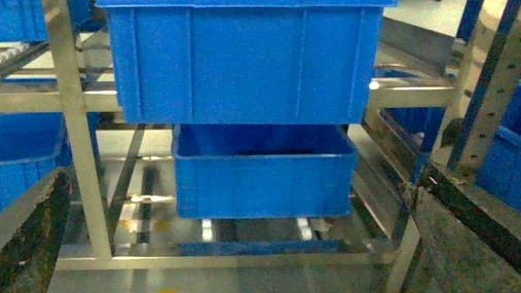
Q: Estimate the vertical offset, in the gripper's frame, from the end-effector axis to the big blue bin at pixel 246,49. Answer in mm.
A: down by 147
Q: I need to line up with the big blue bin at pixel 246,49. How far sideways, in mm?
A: right by 38
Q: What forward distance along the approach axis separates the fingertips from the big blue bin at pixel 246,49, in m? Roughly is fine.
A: 0.39
